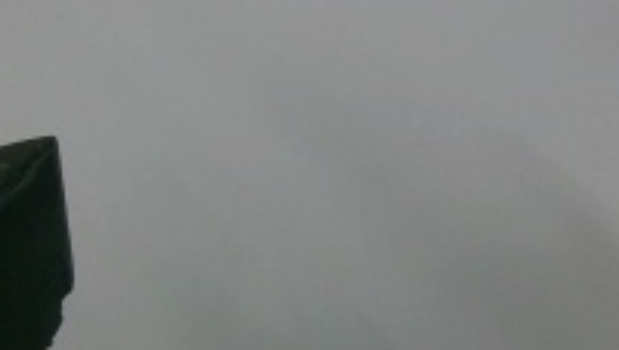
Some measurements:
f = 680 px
estimated 3D distance, the point at (555, 305) to the point at (571, 190)	0.031 m.
viewer distance to the point at (23, 125)	0.182 m.
Euclidean the point at (366, 289)–the point at (450, 240)	0.024 m.
viewer distance to the point at (571, 190)	0.169 m.
dist the point at (23, 125) to the point at (29, 69)	0.019 m.
depth margin the point at (369, 85) over the point at (555, 305)	0.032 m.
